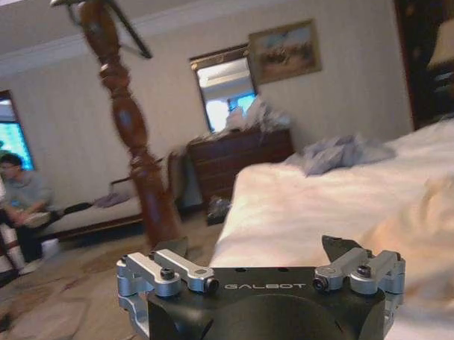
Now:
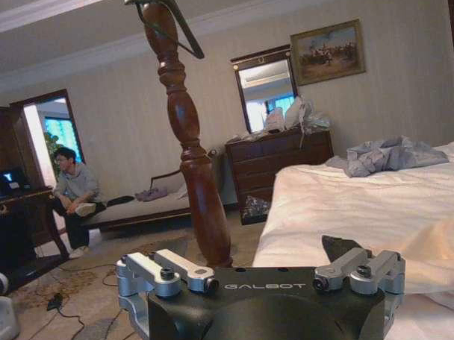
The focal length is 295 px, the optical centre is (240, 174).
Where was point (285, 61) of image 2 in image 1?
[244, 60]
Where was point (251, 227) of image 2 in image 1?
[215, 228]
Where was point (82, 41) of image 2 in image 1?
[25, 38]
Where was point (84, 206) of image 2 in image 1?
[35, 217]
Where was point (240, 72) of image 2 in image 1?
[199, 71]
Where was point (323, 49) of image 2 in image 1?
[280, 48]
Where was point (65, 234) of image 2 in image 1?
[17, 247]
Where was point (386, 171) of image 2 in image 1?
[340, 168]
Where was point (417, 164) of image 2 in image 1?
[369, 160]
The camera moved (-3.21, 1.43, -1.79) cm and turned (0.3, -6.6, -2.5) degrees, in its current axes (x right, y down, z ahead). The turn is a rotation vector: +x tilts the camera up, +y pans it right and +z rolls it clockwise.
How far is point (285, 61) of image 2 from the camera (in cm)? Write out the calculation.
In image 1: (244, 60)
Lens distortion: small
Without the rotation = (244, 60) rotated by (-0.3, 6.6, 2.5) degrees = (283, 62)
Disparity in x = 283 - 285 = -2 px, too small to triangulate
Depth ~ 343.9 cm
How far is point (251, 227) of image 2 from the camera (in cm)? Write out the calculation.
In image 1: (215, 228)
Lens distortion: small
Without the rotation = (215, 228) rotated by (-0.3, 6.6, 2.5) degrees = (247, 229)
Disparity in x = 247 - 251 = -4 px, too small to triangulate
Depth ~ 294.5 cm
